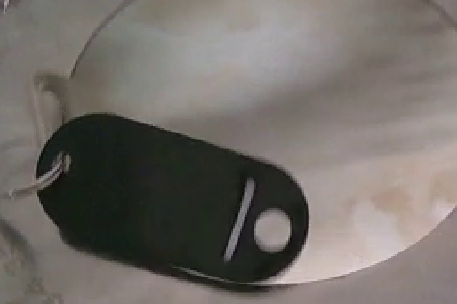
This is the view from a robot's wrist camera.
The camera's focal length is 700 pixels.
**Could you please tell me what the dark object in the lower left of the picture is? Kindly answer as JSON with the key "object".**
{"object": "key tag"}

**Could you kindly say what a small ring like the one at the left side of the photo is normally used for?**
It is normally used for holding keys or tags together.

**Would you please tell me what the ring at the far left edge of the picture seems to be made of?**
Metal

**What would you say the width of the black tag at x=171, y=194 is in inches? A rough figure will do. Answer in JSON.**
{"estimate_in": 1}

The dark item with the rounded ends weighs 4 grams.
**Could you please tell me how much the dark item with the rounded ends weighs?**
4 grams

